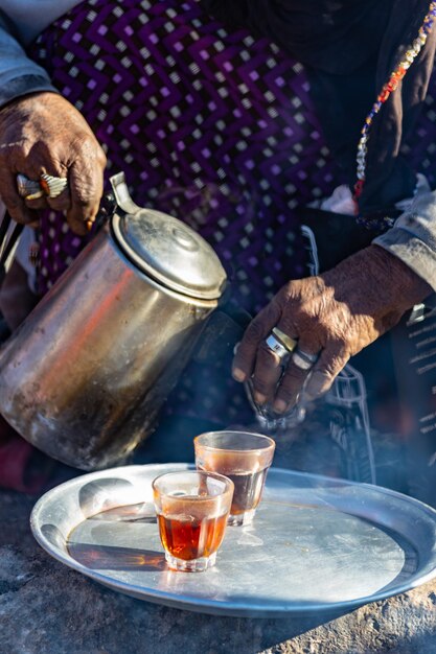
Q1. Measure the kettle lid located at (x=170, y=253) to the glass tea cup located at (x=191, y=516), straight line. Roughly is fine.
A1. 27 cm

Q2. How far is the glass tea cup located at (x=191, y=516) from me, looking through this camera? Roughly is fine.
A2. 89 cm

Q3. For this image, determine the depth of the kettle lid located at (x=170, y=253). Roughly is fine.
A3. 107 cm

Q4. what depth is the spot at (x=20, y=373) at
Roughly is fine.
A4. 112 cm

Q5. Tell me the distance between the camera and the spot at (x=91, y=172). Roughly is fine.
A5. 117 cm

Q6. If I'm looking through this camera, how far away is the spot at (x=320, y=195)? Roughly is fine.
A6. 126 cm

